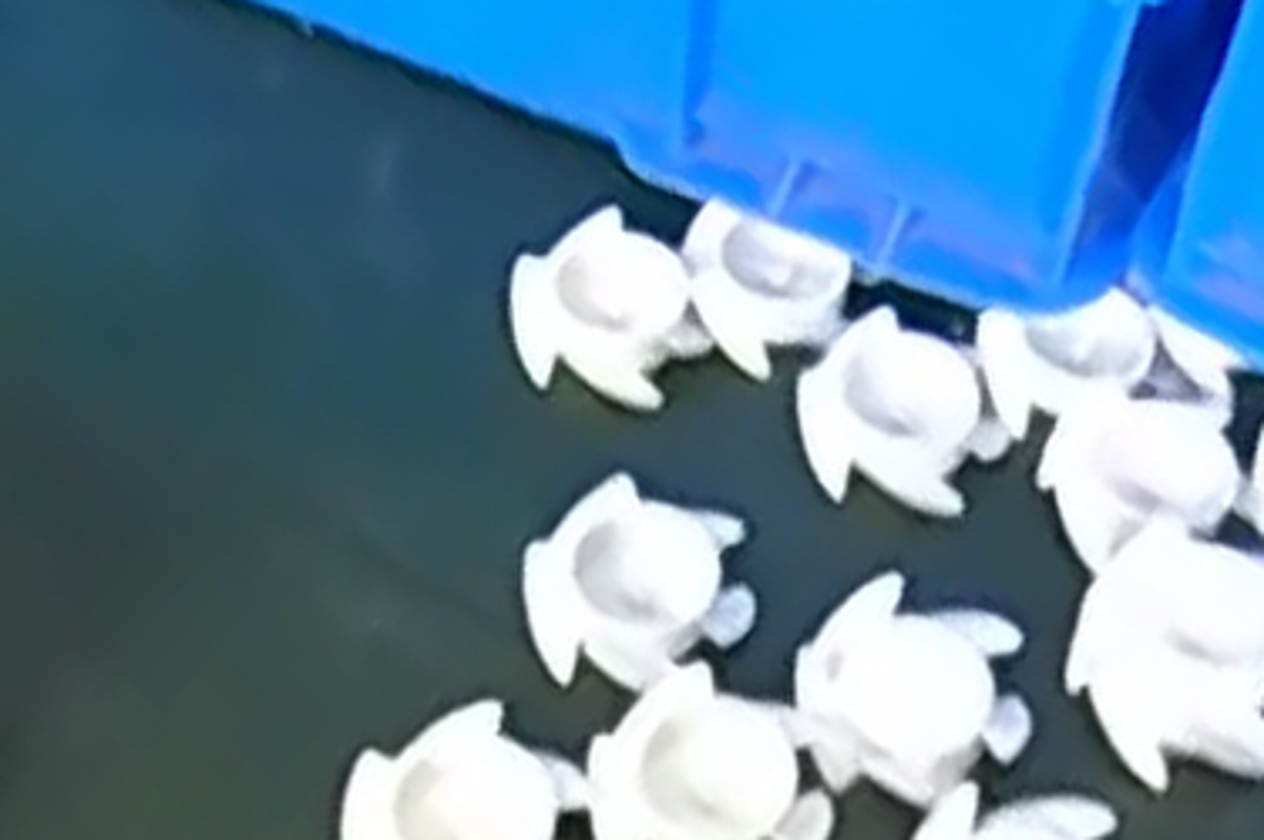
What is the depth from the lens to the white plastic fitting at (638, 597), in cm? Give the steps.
Edge pixels: (522, 602), (754, 602)
Real span across the line of sight: about 4.3 cm
Span in the image = 754 - 522 = 232 px
Focal length: about 2450 px
Depth = focal length * real span / span in the image = 2450 * 4.3 / 232 = 45.4 cm
